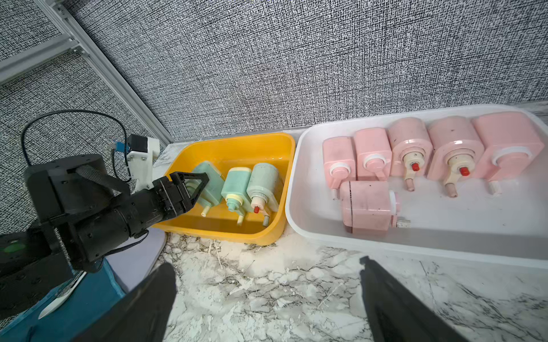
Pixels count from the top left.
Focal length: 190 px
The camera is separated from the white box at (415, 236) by 0.296 m.
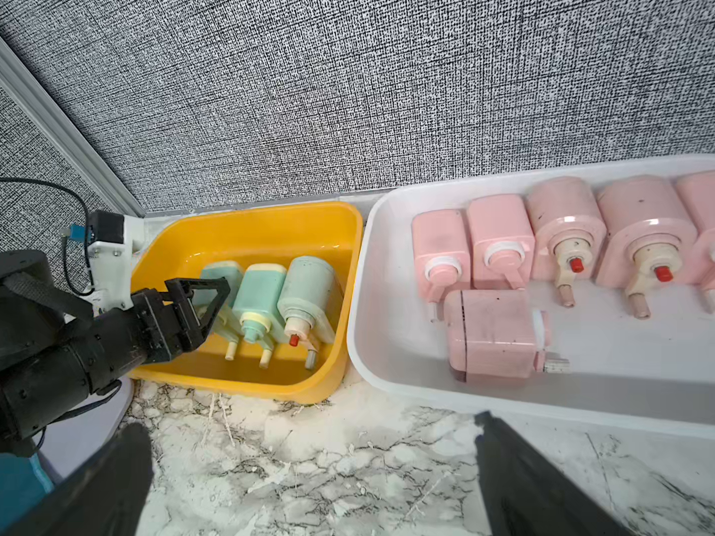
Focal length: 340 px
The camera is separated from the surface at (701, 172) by 0.336 m.
